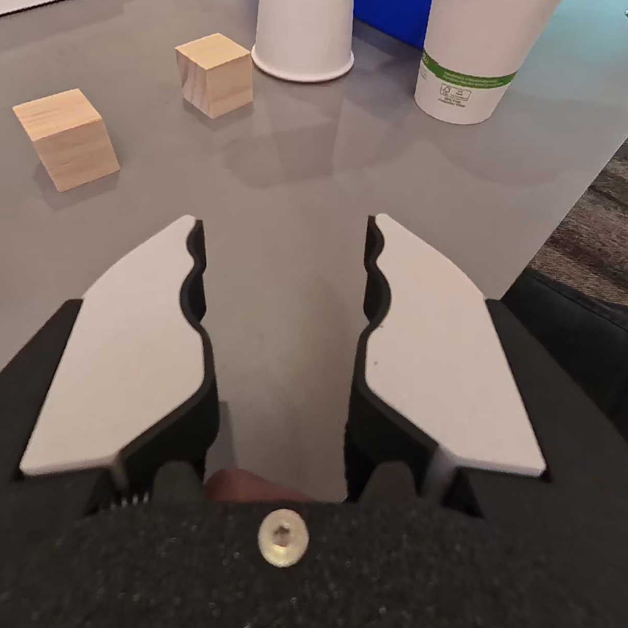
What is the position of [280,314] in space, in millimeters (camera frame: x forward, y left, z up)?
(208, 18, 2)

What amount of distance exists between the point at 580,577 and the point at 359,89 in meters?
0.339

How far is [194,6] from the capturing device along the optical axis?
14.67 inches

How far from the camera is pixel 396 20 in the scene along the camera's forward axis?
1.157 ft

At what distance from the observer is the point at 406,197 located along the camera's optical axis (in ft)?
0.850

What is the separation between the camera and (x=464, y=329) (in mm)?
87

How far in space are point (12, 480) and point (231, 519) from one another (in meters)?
0.033

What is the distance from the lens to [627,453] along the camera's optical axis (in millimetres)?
69

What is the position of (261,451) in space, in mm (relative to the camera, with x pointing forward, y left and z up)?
(177, 22, -53)

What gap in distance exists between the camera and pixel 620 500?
0.209 feet

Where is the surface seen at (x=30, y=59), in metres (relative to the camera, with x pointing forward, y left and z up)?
(0.301, 0.237, 0.212)

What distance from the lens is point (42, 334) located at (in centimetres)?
8.0

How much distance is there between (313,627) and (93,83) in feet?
1.213

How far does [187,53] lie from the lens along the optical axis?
0.841 feet

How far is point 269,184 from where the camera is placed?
9.97 inches
